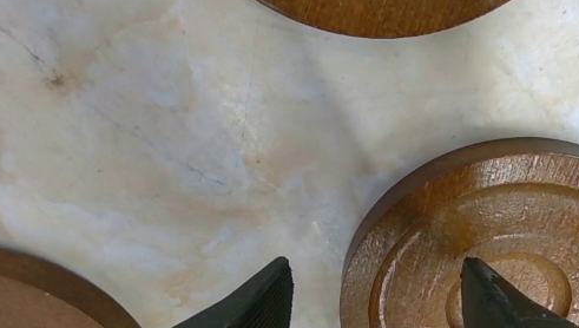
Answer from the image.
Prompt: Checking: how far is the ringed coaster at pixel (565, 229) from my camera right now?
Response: About 13.6 centimetres from the camera.

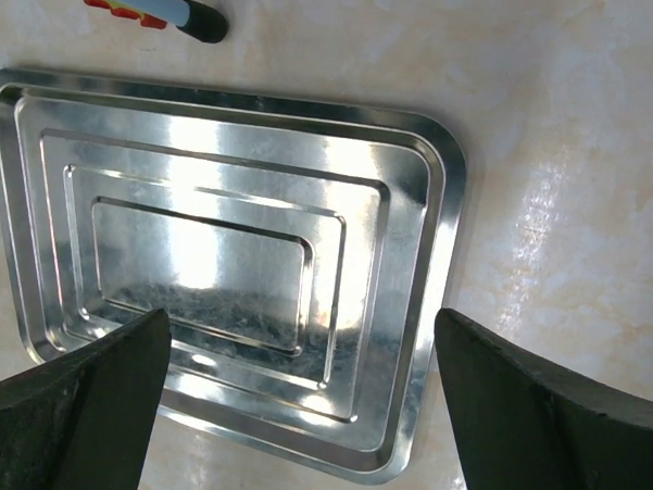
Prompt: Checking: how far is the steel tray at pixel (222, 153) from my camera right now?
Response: About 30.2 centimetres from the camera.

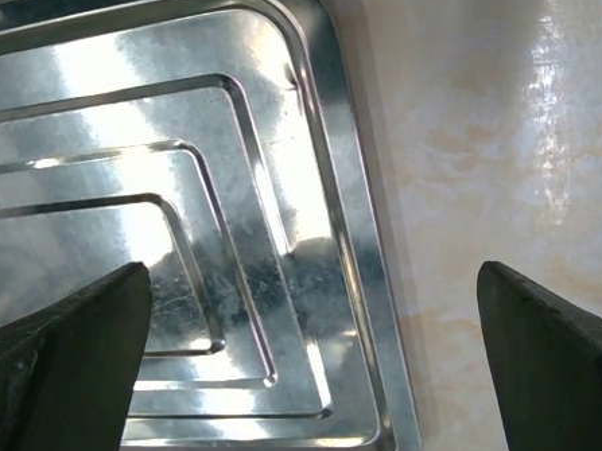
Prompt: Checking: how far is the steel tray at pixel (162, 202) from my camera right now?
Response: About 24.7 centimetres from the camera.

